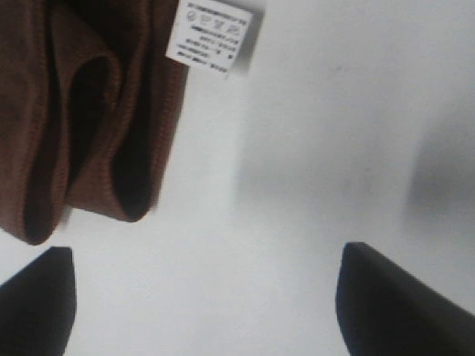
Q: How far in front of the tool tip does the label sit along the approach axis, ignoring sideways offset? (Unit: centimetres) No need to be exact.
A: 8 cm
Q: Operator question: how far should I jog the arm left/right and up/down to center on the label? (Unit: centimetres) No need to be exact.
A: 0 cm to the right, 6 cm up
